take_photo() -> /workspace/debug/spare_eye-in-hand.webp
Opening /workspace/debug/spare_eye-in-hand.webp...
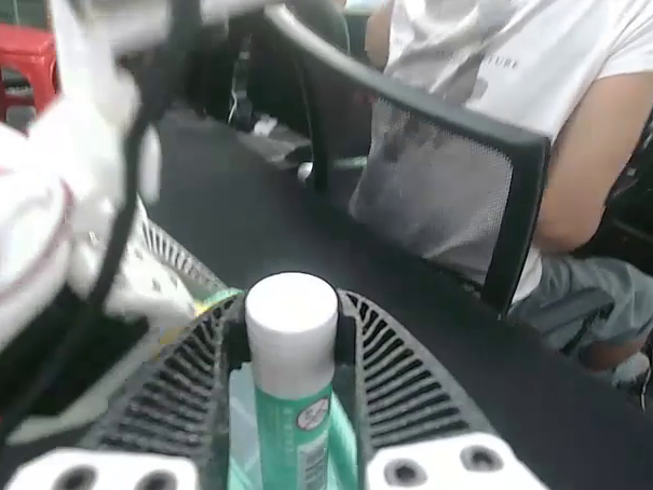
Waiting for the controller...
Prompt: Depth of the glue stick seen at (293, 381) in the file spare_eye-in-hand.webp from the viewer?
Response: 12.7 cm.

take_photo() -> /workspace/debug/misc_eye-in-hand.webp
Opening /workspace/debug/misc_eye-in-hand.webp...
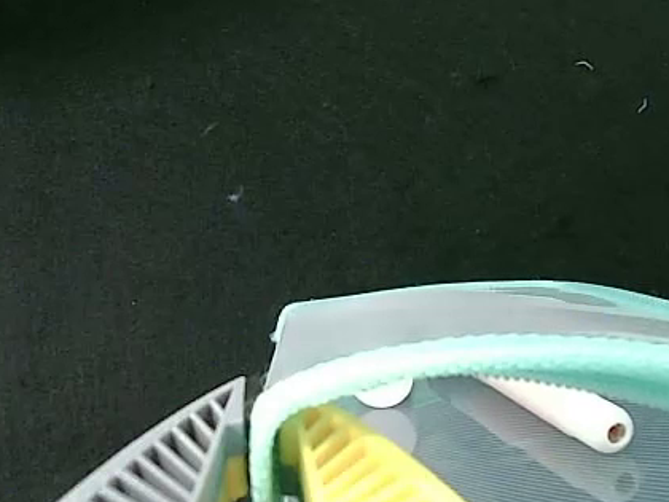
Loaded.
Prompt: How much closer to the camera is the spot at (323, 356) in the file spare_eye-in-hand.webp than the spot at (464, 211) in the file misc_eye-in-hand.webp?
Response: 19.9 cm.

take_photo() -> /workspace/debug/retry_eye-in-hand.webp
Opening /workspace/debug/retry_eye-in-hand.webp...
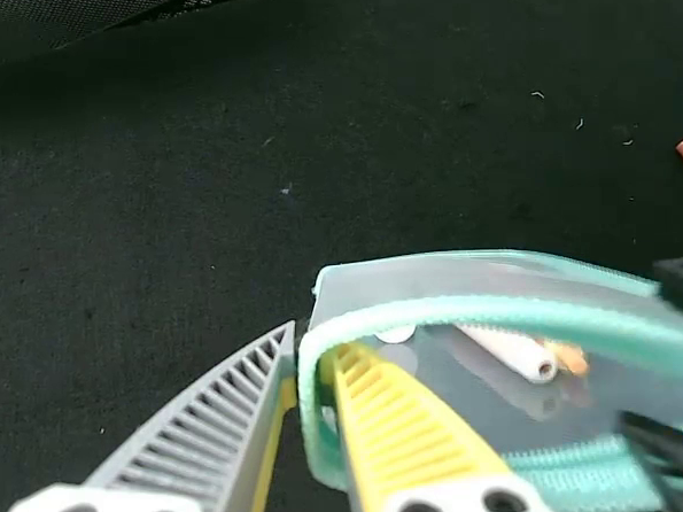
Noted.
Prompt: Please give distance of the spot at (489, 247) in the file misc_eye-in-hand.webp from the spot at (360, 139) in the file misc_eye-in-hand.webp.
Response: 7.9 cm.

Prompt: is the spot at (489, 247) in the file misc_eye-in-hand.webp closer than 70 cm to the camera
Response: Yes.

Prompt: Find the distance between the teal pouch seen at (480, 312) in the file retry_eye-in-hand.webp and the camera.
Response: 11.1 cm.

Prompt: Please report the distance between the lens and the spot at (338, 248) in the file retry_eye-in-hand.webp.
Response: 29.4 cm.

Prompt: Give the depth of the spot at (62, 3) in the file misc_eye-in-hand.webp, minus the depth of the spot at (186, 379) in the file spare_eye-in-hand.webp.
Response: 30.4 cm.

